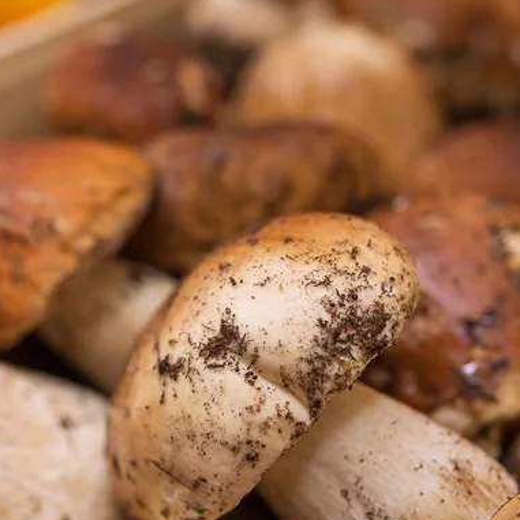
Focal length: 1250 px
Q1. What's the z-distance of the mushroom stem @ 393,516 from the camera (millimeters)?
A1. About 236 millimeters.

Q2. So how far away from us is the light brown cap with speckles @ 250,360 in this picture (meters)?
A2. About 0.217 meters.

